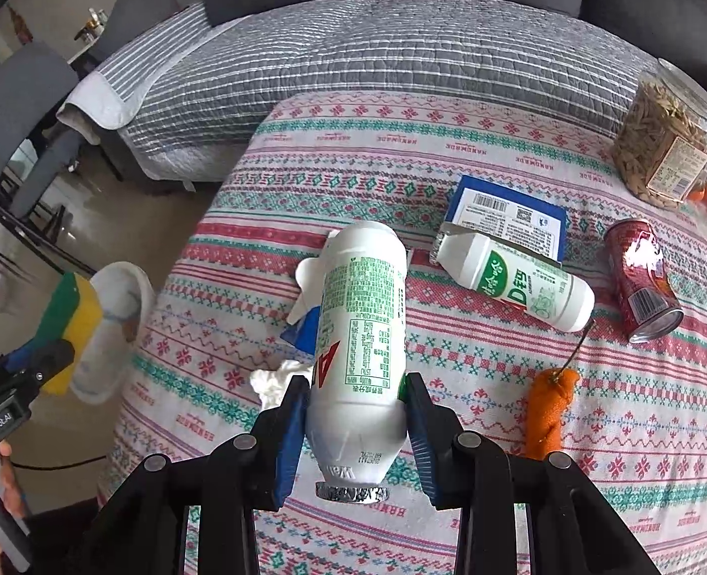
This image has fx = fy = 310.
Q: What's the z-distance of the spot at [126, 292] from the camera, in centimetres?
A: It's 36.9 cm away.
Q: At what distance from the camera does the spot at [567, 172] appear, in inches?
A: Somewhere near 9.3 in.
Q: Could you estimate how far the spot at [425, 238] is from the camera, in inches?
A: Roughly 9.2 in from the viewpoint.
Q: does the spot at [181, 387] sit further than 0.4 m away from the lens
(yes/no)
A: No.
